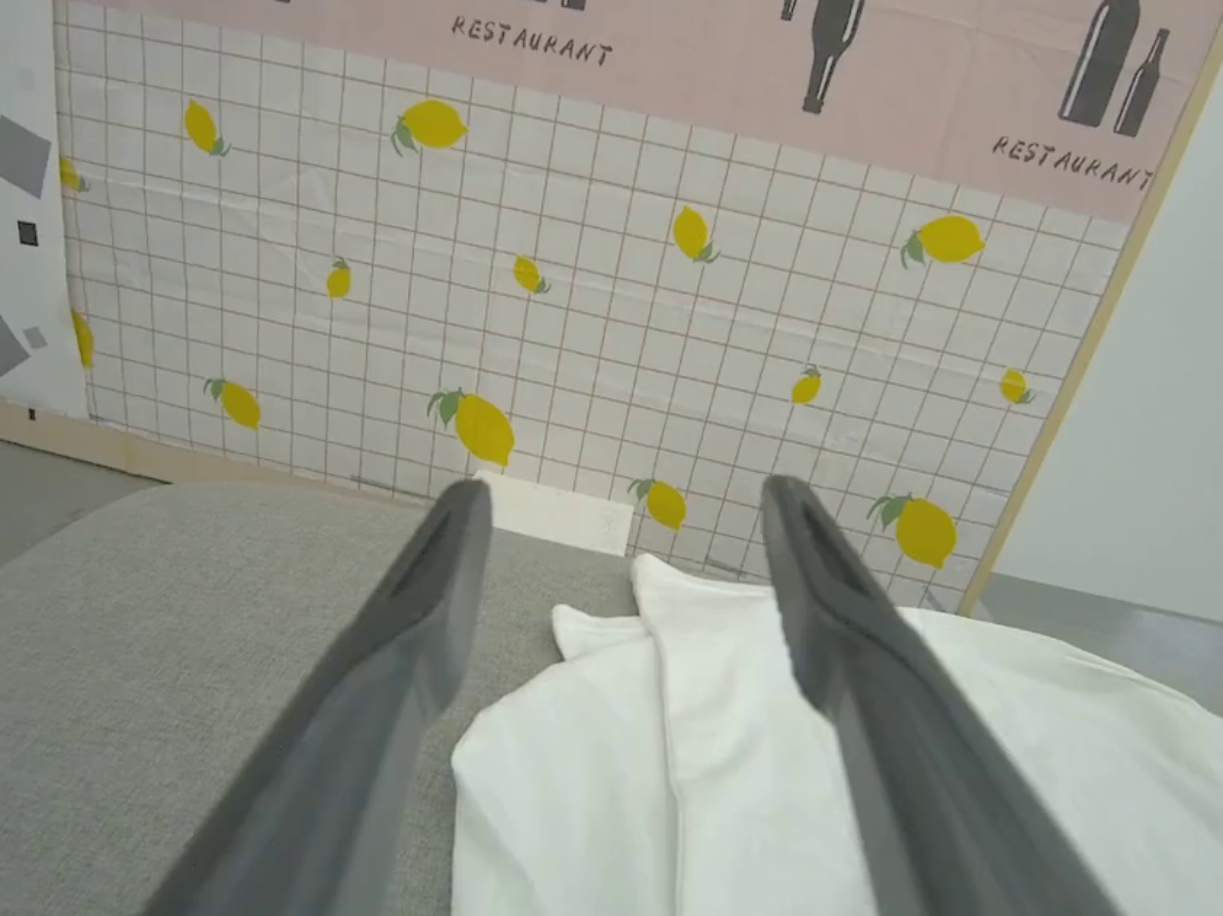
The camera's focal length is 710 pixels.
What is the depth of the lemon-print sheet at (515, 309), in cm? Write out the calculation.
True size ≈ 127.1 cm
Edge pixels: (67, 215), (1044, 420)
Size in the image = √((1044 − 67)² + (420 − 215)²) = 998 px
Depth = focal length × true size / size in the image = 710 × 127.1 / 998 = 90.4 cm
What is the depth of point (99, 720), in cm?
26.3
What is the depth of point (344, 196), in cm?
86.6
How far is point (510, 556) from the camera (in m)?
0.43
